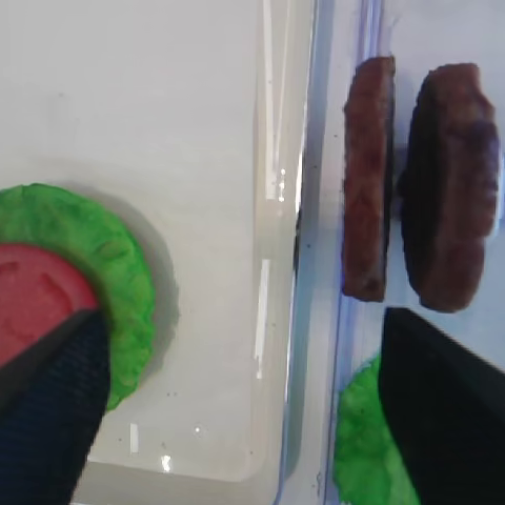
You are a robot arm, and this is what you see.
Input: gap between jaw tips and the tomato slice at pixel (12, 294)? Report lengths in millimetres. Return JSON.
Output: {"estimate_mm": 169}
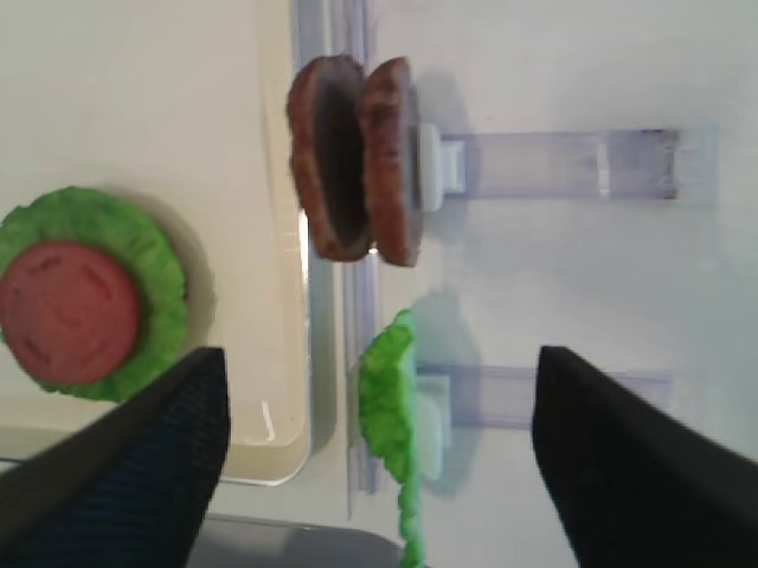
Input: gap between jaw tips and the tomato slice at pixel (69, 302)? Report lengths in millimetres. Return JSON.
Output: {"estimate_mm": 251}
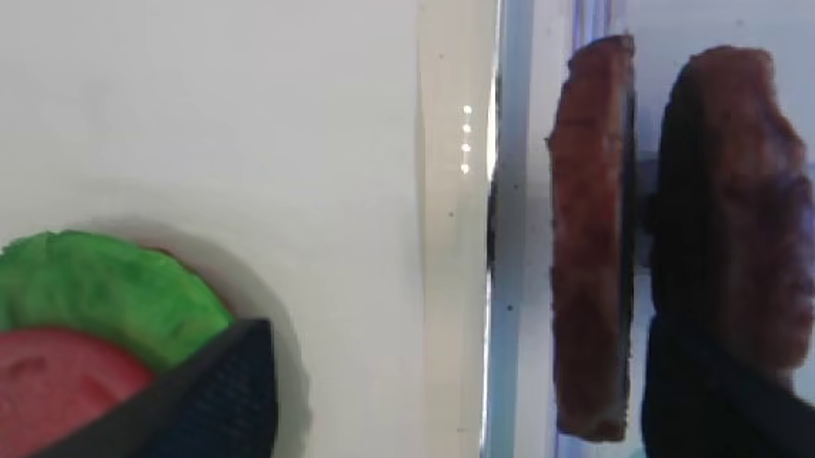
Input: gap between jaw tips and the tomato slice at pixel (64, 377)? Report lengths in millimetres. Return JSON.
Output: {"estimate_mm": 148}
